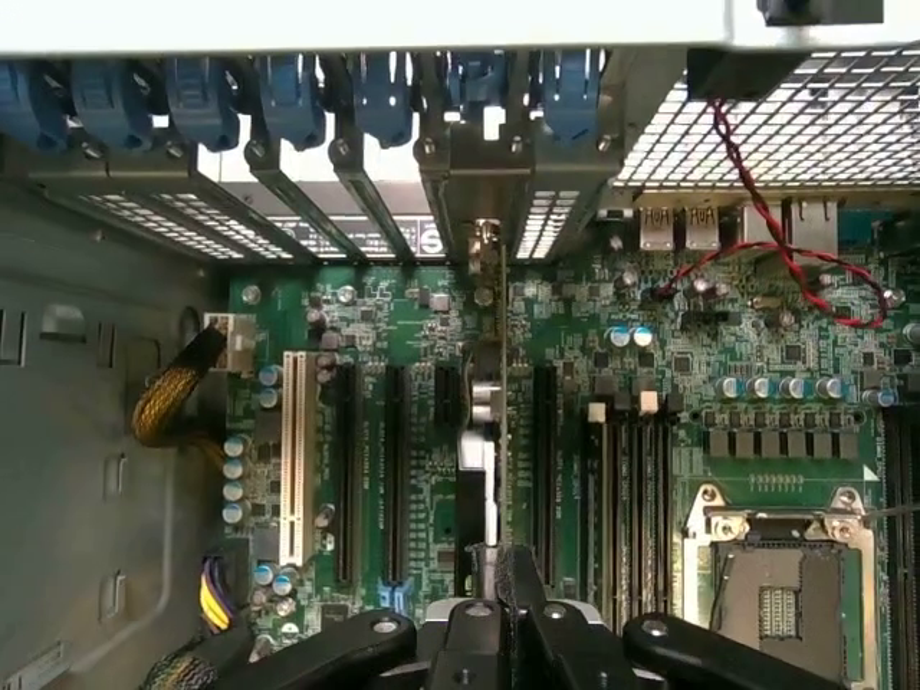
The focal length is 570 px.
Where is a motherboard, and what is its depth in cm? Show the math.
Location: (697, 466)
Edges: (229, 435), (909, 450)
Apparent size = √((909 − 229)² + (450 − 435)²) = 680 px
Physical size ≈ 28.2 cm
Distance = focal length × physical size / apparent size = 570 × 28.2 / 680 = 23.6 cm
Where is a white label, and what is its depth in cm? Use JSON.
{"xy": [52, 661], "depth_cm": 15.7}
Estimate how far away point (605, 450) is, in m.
0.227
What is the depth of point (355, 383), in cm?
23.9
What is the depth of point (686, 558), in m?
0.230
